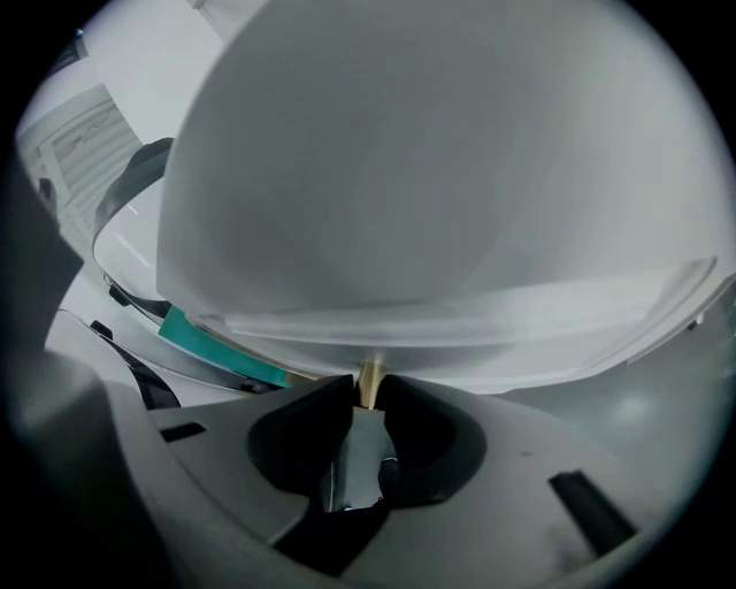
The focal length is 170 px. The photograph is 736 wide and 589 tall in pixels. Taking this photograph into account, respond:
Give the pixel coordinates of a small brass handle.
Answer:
(370, 380)

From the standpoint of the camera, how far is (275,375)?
421mm

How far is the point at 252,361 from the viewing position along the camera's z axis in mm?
360
